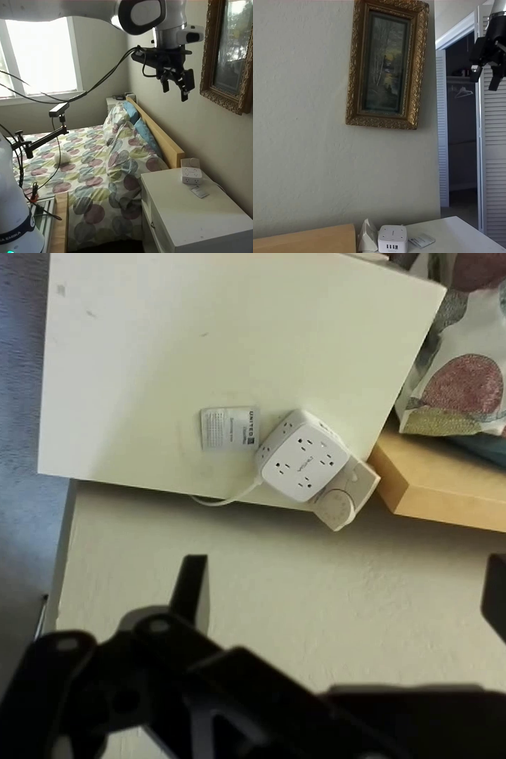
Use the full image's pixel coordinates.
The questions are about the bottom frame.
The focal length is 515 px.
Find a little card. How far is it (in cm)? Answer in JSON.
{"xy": [225, 427], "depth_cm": 69.6}
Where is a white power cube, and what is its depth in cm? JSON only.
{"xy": [300, 461], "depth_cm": 71.4}
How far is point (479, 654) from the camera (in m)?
0.68
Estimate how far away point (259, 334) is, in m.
0.63
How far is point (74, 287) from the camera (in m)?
0.56
